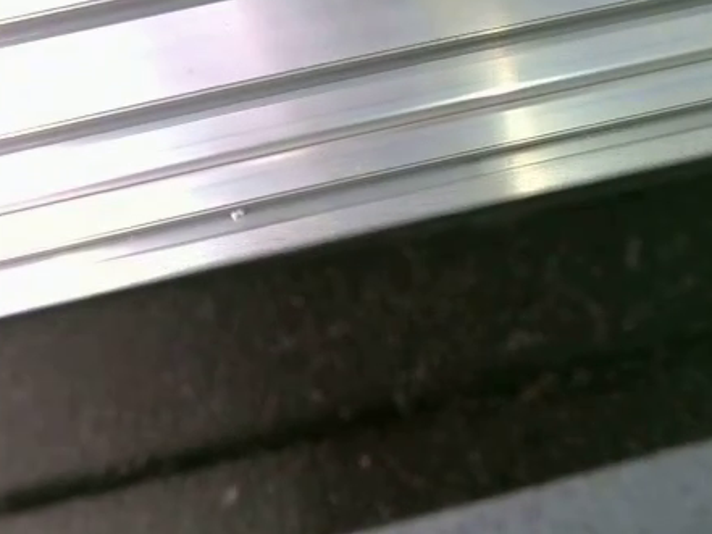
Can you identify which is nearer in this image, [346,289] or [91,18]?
[346,289]

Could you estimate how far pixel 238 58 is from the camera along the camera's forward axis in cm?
21.7

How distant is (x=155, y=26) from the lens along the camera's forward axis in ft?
0.72

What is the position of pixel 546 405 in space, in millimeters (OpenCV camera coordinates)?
(9, 7, 30)

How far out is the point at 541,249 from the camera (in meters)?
0.03

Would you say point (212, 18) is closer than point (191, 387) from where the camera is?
No

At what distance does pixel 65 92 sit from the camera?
8.44 inches

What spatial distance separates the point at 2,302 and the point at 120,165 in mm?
57

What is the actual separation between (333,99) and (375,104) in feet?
0.05

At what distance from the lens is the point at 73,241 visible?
206 millimetres

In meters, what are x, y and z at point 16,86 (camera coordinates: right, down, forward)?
(-0.112, -0.060, 0.215)

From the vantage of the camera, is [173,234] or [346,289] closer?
[346,289]

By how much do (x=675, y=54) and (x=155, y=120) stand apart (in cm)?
17.6

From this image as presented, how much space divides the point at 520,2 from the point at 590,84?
3.7 centimetres

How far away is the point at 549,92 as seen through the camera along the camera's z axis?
21.6 centimetres

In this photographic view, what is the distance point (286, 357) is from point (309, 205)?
18.1 cm

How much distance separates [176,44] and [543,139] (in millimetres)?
126

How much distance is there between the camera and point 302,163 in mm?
212

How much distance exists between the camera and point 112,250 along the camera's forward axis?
205 mm

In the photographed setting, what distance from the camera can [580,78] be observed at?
0.713 ft

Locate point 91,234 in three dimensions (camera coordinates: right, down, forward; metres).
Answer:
(-0.085, -0.010, 0.206)
